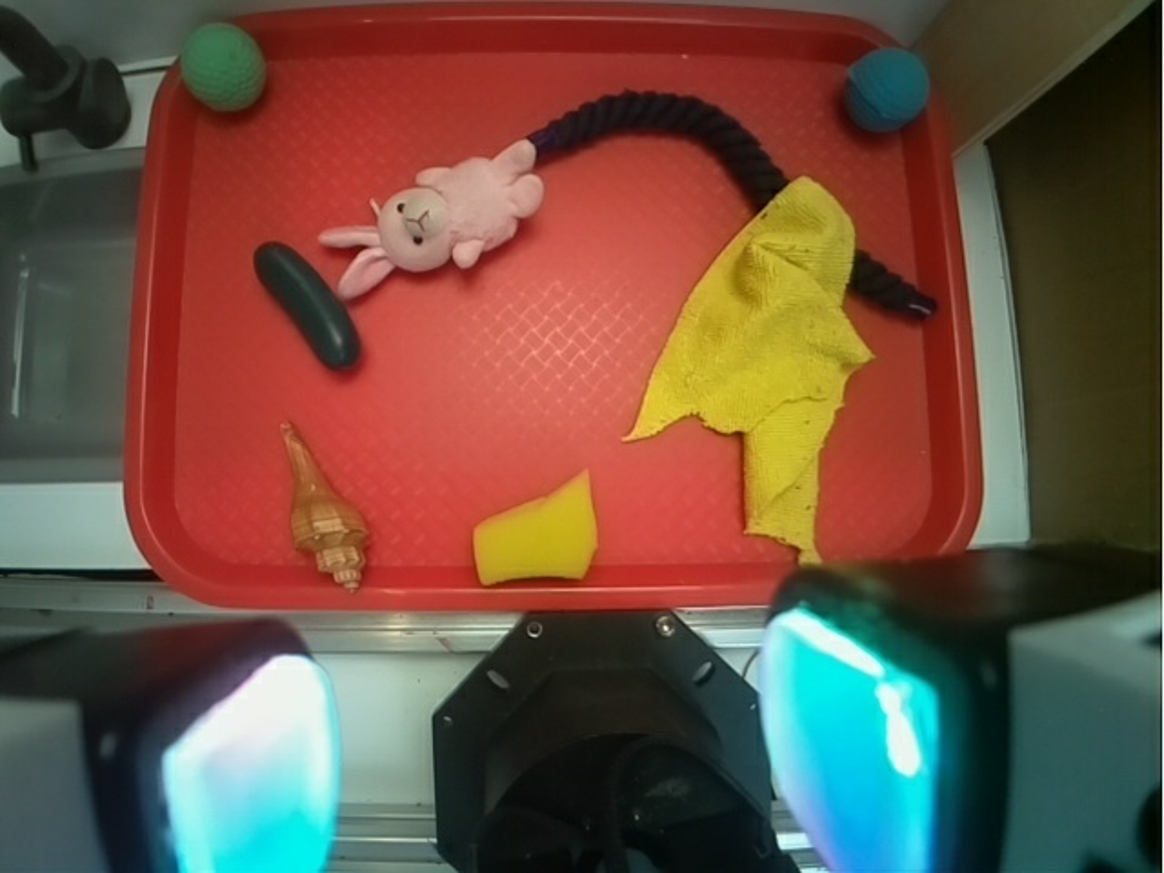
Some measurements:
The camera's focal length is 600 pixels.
Which of the image's two halves, right or left, should you print if you want the pickle in the print?
left
If the pickle must end up exactly halfway across the photo, which way does it travel, left or right?
right
